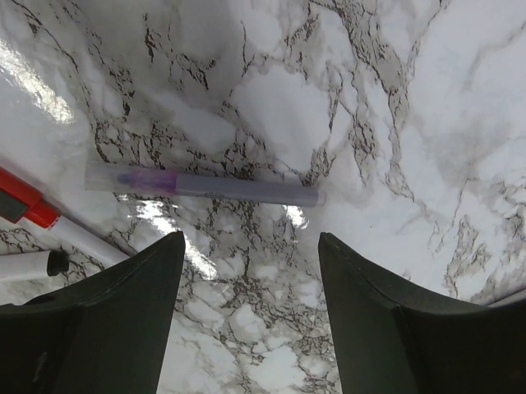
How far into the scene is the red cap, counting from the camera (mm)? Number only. 135
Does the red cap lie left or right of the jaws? left
